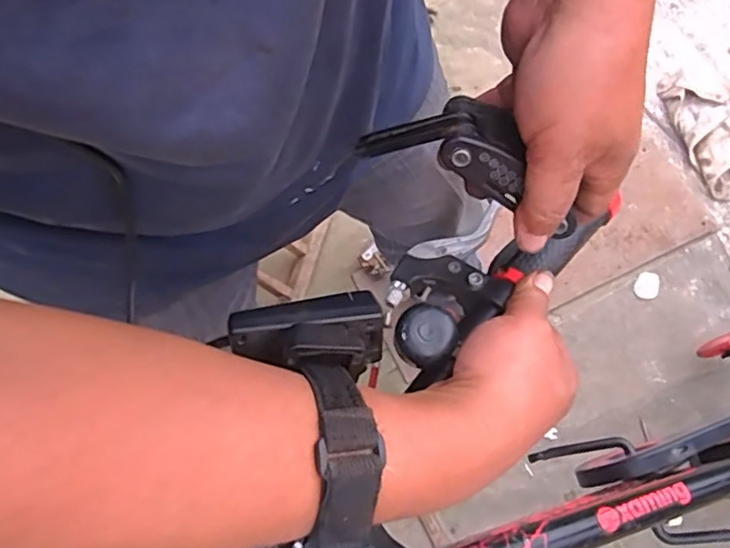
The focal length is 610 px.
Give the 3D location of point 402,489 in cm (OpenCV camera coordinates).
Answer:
(1.5, 8.5, 23.8)

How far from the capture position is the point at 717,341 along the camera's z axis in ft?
3.419

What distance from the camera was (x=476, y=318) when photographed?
0.357 meters

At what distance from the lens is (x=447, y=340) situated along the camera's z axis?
314mm

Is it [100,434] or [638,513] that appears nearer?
[100,434]

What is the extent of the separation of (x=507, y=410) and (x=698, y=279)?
1120 millimetres

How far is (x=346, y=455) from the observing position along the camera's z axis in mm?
226

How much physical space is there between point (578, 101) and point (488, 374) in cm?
13.0

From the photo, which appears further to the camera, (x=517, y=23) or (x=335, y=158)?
(x=335, y=158)

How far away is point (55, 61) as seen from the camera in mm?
189

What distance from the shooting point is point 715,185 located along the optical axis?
1285mm

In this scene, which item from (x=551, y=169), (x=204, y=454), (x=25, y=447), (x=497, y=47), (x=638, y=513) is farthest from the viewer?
(x=497, y=47)

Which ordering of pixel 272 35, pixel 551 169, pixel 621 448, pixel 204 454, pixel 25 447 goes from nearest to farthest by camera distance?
pixel 25 447, pixel 204 454, pixel 272 35, pixel 551 169, pixel 621 448

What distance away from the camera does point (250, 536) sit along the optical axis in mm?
219

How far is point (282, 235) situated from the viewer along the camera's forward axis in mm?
488

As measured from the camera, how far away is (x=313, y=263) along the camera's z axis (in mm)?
1311

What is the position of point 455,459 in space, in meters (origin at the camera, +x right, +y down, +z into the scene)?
(0.038, 0.077, 0.247)

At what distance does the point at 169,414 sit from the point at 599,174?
226 mm

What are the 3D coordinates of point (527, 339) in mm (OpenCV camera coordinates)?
(81, 33, 293)

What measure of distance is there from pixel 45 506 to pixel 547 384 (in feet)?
0.688

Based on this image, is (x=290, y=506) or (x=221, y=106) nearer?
(x=290, y=506)

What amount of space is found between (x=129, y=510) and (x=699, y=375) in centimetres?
115.5

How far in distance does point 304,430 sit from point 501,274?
0.184 metres
